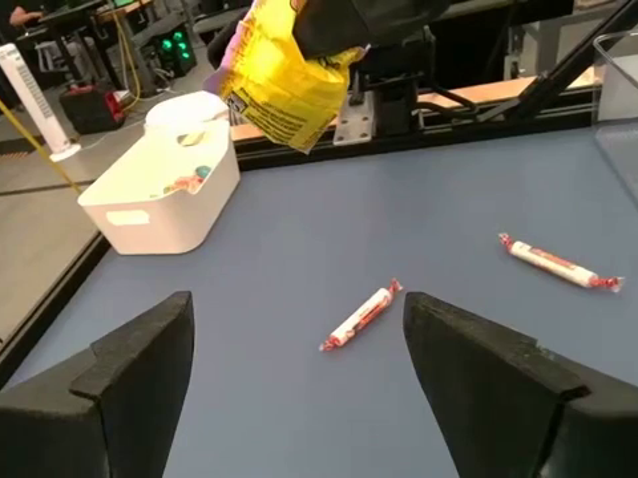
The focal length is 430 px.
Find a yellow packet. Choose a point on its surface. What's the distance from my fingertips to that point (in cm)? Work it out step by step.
Where the fingertips would meet: pixel (305, 318), depth ≈ 11.0 cm
Yellow packet: pixel (283, 90), depth ≈ 15.8 cm
Ahead = object depth - fingertip depth = 15.8 - 11.0 = 4.8 cm
Right of the fingertips ≈ -0.3 cm
Down from the fingertips ≈ -7.5 cm
Total distance = sqrt(ahead^2 + right^2 + down^2) = sqrt(4.8^2 + (-0.3)^2 + (-7.5)^2) = 8.9 cm
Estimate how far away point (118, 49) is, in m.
4.170
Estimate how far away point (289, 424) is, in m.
0.297
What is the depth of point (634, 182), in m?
0.383
